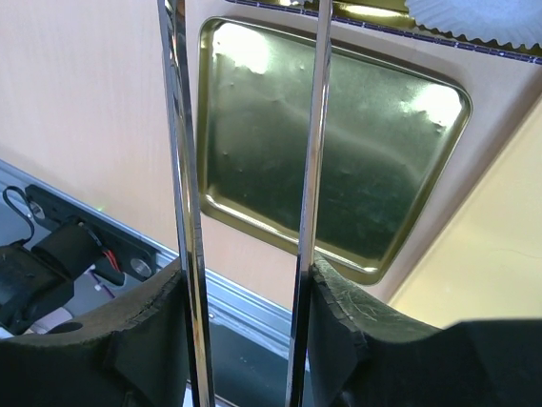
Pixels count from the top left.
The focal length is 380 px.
Give an estimate of the distance between the gold lid at x=338, y=146 and the surface at x=528, y=71. (Unit: cm) A rough figure will do. Tell me briefly.
Answer:
roughly 11 centimetres
how far apart the surface at x=130, y=159 and the surface at x=23, y=156
(Unit: cm) A rough figure will do. Answer in a sentence.
Answer:
The distance is about 18 centimetres.
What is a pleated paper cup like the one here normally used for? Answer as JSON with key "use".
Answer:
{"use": "holding baked goods or sweets"}
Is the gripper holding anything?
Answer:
No, the gripper's fingers are apart and nothing is held between them.
Let me know the depth of the gold lid at x=338, y=146. (Unit: cm) A rough figure will do. Tell me briefly.
Answer:
Depth: 26 centimetres.
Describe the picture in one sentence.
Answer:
Two long, thin metal gripper fingers reach over a pale surface with a shiny gold rectangular tray or lid, with part of a gold container and a white pleated paper cup at the top and a black device beside a metal rail at the lower left.
closer to camera: the surface at x=398, y=317 or the surface at x=235, y=319? Answer in a sentence.
Answer:
The nearer one is the surface at x=398, y=317.
